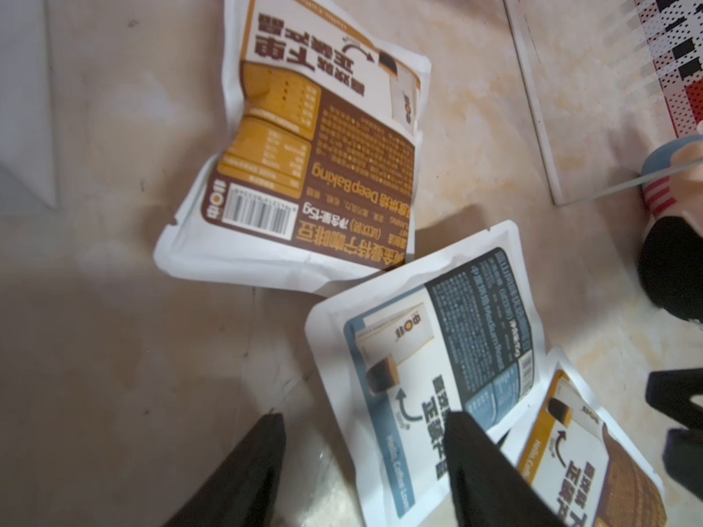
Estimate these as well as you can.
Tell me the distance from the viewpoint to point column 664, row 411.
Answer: The depth is 13.5 centimetres.
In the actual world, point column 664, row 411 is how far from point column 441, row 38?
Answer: I'd say 22.9 centimetres.
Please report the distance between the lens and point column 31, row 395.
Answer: Roughly 8.3 centimetres from the viewpoint.
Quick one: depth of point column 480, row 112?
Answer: Around 19.6 centimetres.
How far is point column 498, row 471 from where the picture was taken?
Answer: Estimated at 6.7 centimetres.
